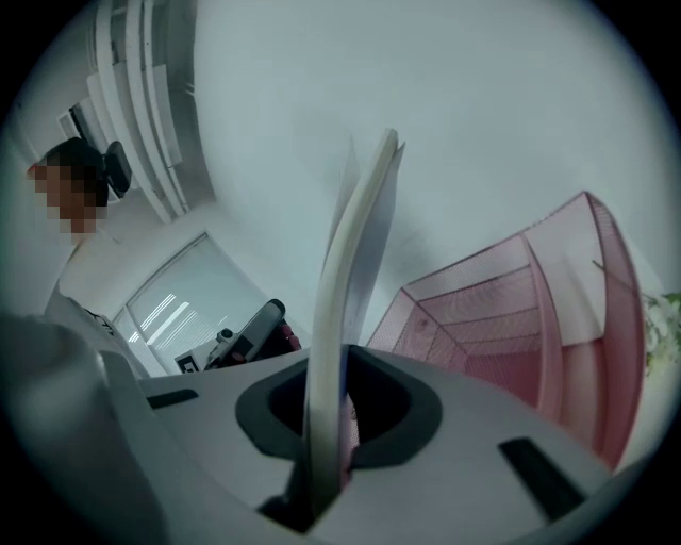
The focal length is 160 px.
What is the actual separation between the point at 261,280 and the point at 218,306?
451mm

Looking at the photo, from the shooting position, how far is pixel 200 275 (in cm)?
123.3

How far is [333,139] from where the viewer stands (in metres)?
0.400

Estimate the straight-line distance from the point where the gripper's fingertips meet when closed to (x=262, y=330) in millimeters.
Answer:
112

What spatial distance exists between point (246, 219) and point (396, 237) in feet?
3.747

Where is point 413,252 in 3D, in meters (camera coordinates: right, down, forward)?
(0.239, -0.050, 0.505)

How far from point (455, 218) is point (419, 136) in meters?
0.221

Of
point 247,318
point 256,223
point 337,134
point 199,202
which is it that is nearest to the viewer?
point 337,134

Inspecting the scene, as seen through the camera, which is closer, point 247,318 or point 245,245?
point 247,318

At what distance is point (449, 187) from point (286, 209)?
68.7 centimetres

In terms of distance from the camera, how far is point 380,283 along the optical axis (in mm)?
705

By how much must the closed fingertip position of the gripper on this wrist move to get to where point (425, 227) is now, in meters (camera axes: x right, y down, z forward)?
(0.250, -0.171, 0.321)

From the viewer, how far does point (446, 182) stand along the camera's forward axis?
31.9 cm

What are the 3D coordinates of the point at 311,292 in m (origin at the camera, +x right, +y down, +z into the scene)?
(-0.246, 0.199, 1.299)

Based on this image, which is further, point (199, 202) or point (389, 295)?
point (199, 202)

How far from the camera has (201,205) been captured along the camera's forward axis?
1454mm

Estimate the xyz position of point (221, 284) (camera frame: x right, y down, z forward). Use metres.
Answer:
(-1.094, 0.154, 1.276)

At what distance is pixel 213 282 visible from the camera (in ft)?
4.115

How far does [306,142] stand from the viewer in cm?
44.6

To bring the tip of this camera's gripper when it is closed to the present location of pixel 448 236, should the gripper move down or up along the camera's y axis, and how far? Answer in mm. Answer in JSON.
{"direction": "up", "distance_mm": 141}

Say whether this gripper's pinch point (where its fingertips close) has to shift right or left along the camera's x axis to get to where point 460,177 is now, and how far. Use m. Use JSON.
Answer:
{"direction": "right", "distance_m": 0.282}

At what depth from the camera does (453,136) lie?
9.65 inches

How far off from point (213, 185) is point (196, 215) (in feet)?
1.853

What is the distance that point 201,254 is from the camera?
1.300m

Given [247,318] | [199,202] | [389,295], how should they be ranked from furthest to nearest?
[199,202]
[247,318]
[389,295]

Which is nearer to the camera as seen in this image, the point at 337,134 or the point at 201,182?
the point at 337,134

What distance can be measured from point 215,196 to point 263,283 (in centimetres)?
101.0
